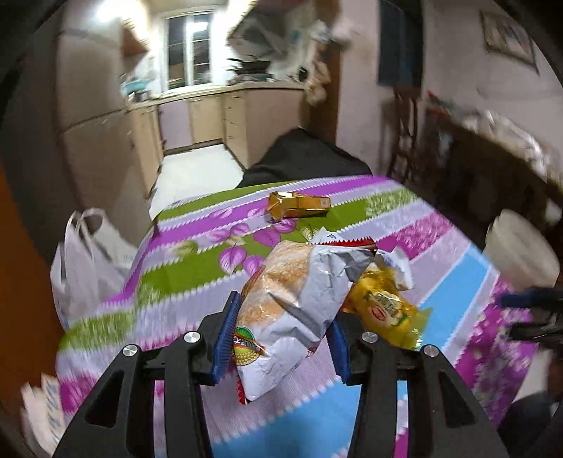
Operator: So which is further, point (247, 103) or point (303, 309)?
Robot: point (247, 103)
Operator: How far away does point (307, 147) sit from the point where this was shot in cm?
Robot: 129.6 cm
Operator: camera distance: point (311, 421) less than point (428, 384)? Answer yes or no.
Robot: no
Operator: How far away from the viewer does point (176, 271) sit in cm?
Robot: 26.0 cm
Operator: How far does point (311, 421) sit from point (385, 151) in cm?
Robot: 200.1 cm
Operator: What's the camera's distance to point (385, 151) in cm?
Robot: 164.8 cm
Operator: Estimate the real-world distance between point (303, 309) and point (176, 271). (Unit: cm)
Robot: 22.8 cm
